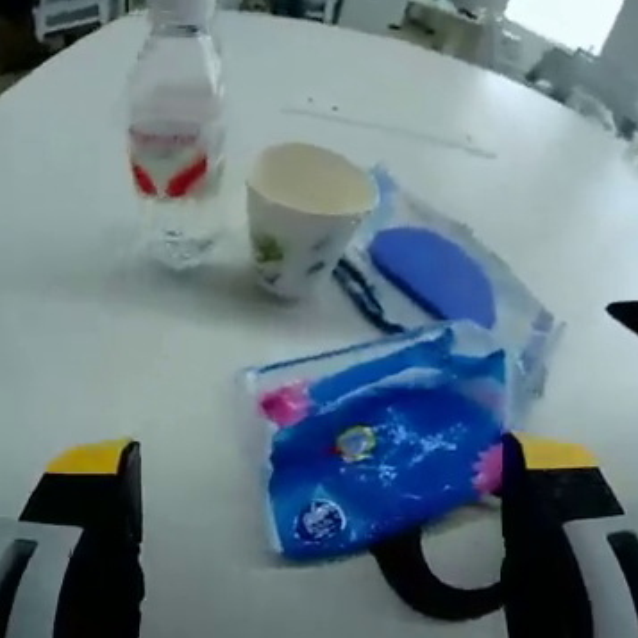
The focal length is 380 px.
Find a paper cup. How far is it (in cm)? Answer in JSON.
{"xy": [310, 199], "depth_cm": 19.8}
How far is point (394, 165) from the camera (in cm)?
38.2
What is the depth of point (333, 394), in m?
0.193
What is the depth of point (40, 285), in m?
0.213
